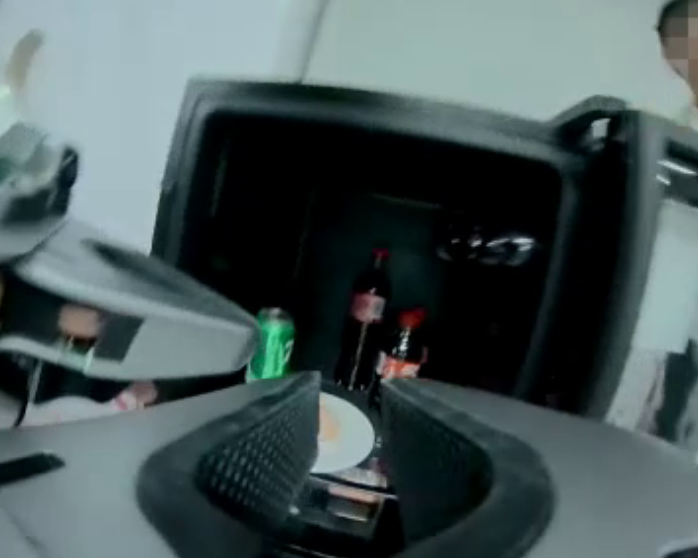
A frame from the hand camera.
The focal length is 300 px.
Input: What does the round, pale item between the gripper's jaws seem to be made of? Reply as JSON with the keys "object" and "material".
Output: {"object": "round pale item, possibly a plate", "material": "unclear, perhaps ceramic or plastic"}
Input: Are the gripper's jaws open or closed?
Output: Open
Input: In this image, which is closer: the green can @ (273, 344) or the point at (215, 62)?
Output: The green can @ (273, 344).
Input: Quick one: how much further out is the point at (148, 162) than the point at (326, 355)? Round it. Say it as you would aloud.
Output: Eighteen centimetres.
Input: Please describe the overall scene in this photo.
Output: A dark gripper reaches in from the bottom of the view toward a black, box-like compartment set against a pale wall. Some drinks stand in front of or inside the compartment, and a round white item with an orange-brown patch lies between the jaws. Part of a person's head, with the face blurred out, shows at the upper right.
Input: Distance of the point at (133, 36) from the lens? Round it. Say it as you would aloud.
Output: Sixty-eight centimetres.
